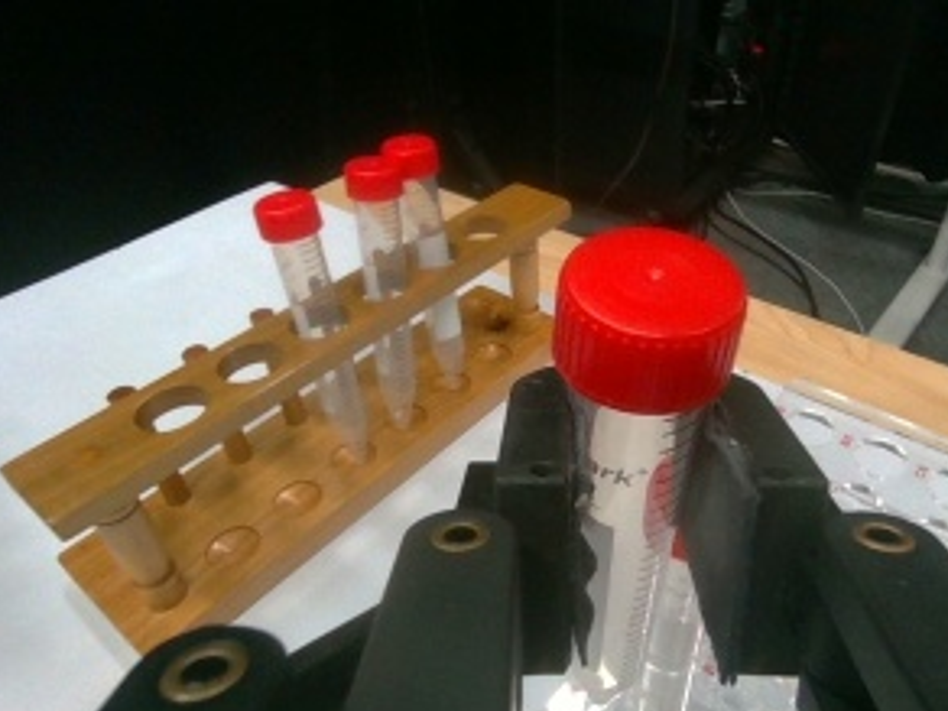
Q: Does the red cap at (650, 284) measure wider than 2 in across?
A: no
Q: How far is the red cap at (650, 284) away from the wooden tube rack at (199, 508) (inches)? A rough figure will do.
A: ~11 in
